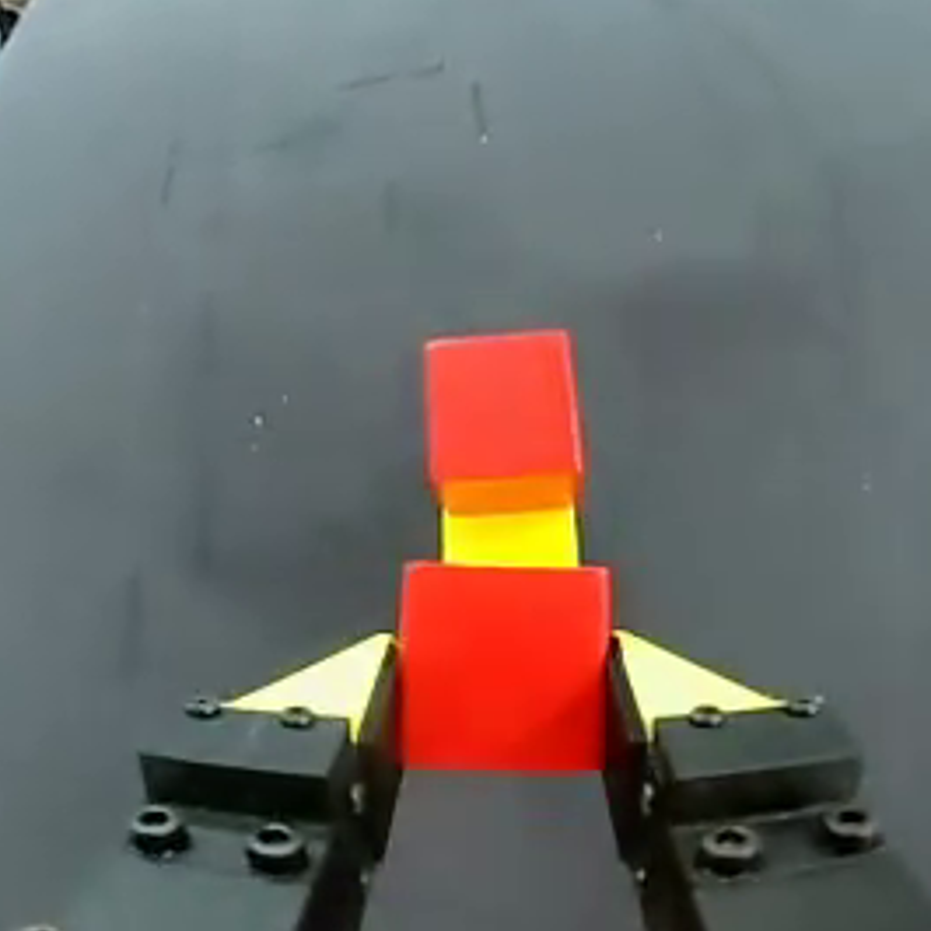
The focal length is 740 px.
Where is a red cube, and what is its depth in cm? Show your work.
Pixel: (502, 393)
Endpoints: (496, 338), (510, 509)
Size in pixels = √((510 - 496)² + (509 - 338)²) = 172 px
Physical size ≈ 3.6 cm
Depth = focal length · physical size / size in pixels = 740 · 3.6 / 172 = 15.5 cm
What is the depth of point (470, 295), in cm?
30.0
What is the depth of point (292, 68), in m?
0.375
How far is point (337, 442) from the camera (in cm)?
27.5
